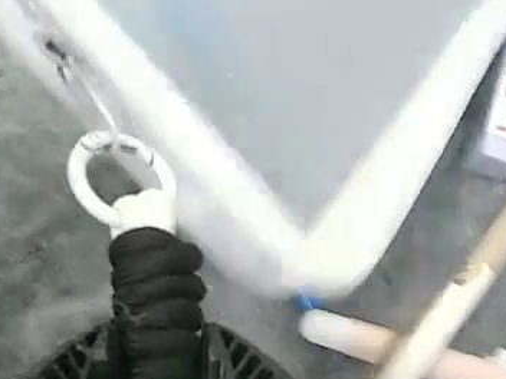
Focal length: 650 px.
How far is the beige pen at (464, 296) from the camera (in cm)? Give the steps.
Physical size ≈ 1.2 cm
Edge pixels: (448, 284), (477, 305)
Apparent size = √((477 − 448)² + (305 − 284)²) = 36 px
Distance = focal length × physical size ÷ apparent size = 650 × 1.2 ÷ 36 = 21.7 cm
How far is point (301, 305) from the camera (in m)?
0.219
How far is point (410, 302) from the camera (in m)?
0.221
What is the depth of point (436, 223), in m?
0.229
